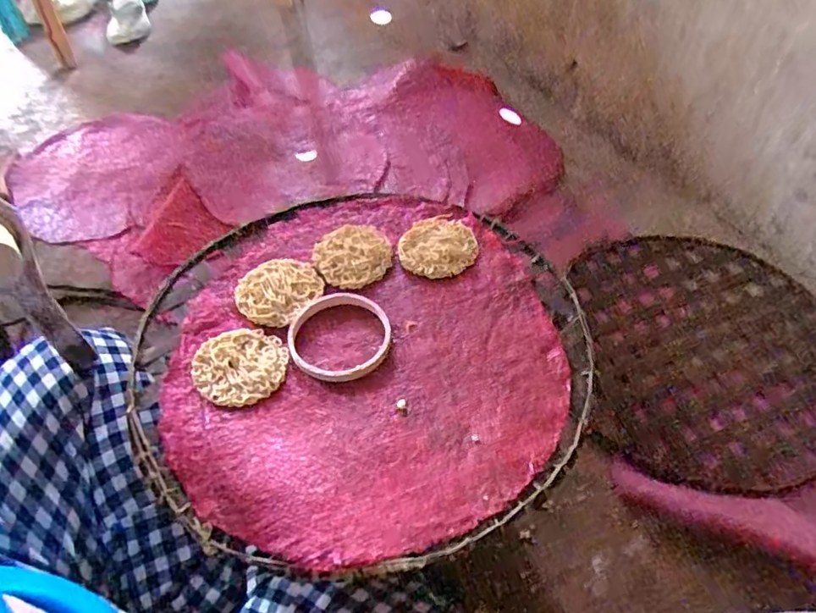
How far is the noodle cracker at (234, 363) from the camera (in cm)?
46.2
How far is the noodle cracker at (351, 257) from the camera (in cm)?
53.9
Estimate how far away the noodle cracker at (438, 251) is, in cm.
54.6
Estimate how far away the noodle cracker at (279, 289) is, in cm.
51.2
